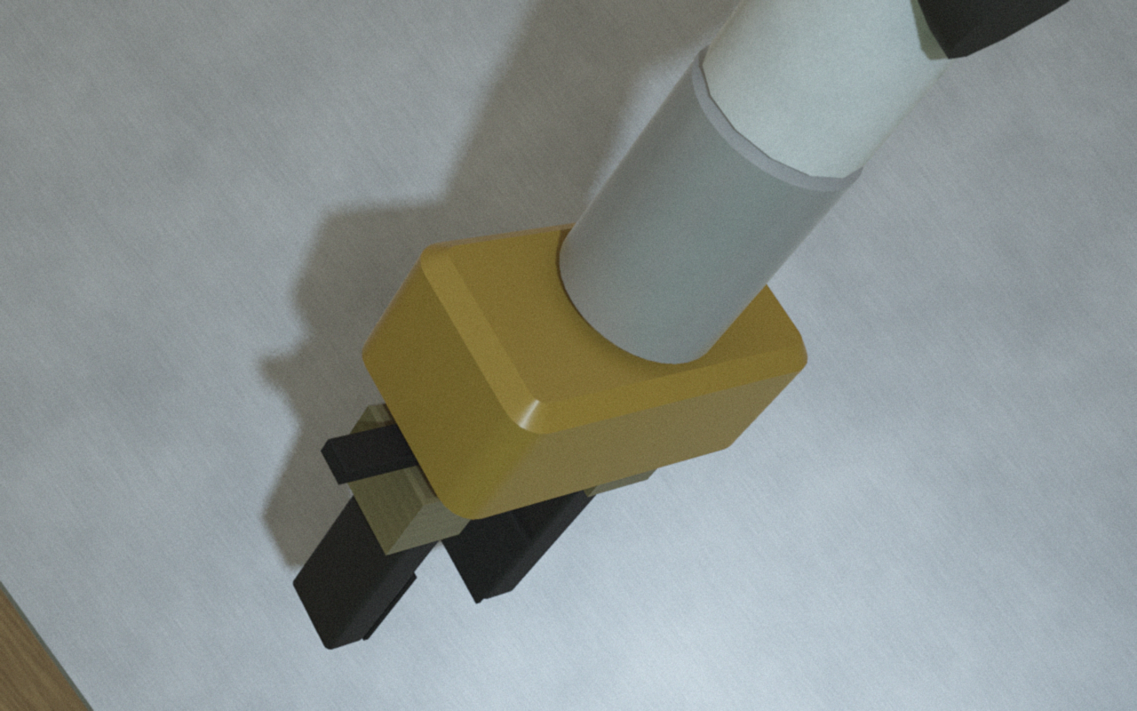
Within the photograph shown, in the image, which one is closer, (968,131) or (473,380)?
(473,380)

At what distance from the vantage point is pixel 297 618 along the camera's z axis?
1.965ft

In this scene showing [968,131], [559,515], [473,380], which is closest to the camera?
[473,380]

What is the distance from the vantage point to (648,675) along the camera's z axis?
0.603m

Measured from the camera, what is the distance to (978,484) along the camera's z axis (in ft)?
2.033

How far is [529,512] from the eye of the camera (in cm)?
48.1

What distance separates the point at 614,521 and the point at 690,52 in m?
0.179

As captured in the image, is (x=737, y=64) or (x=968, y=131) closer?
(x=737, y=64)

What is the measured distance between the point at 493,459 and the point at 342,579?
10.0 centimetres

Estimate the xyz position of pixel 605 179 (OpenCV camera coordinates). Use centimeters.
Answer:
(1.4, -6.6, 62.8)

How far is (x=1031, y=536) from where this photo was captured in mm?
618

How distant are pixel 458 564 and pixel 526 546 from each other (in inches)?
1.35

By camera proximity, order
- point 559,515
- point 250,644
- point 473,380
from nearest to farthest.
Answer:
point 473,380 < point 559,515 < point 250,644

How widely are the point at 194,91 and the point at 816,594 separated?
0.294 meters

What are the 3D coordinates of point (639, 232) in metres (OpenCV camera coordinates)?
(0.015, -0.027, 0.367)

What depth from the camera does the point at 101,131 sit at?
2.033ft

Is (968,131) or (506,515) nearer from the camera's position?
(506,515)

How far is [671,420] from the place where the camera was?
1.326 ft

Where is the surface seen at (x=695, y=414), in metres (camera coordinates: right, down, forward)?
(0.031, 0.014, 0.410)

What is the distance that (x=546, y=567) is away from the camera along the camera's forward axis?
1.990 feet

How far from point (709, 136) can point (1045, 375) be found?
0.321m

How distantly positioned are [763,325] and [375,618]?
13.8 cm

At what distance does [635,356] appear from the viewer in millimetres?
390
